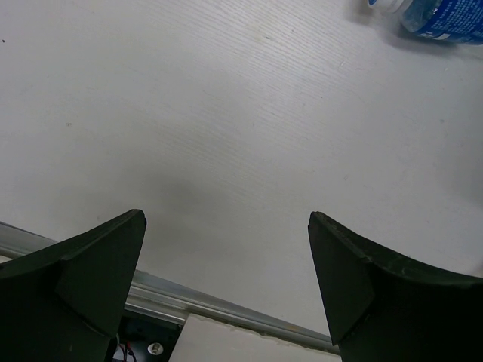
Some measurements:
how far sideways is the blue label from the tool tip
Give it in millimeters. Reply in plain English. About 194 millimetres to the right, I think.
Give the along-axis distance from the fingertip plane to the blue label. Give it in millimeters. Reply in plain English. The blue label is 187 millimetres ahead.
